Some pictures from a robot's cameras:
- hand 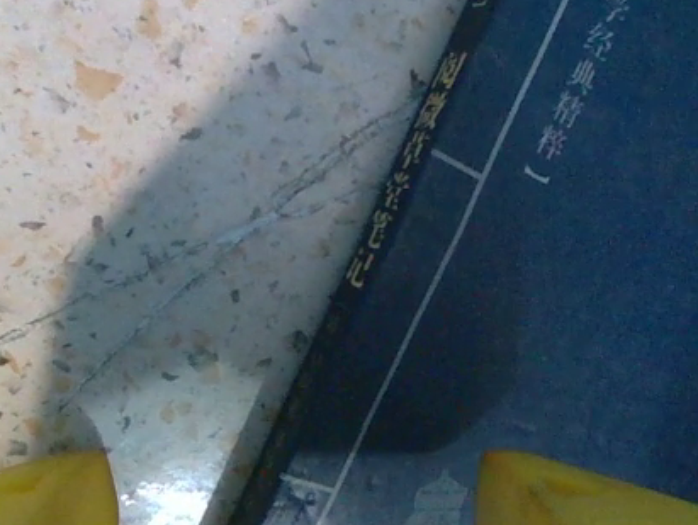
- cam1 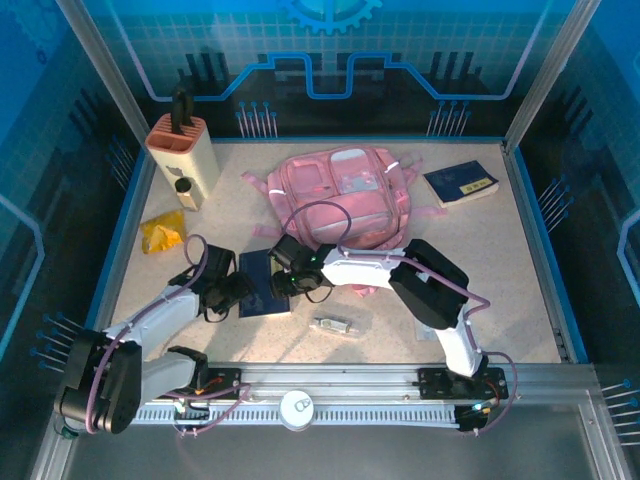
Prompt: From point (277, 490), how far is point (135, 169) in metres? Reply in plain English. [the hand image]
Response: roughly 0.049 metres

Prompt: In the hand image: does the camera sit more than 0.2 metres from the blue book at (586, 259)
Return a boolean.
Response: false

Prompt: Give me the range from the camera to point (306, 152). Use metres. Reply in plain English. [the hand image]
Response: Estimated at 0.091 metres.

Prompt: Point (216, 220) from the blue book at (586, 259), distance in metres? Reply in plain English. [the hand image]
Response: approx 0.057 metres

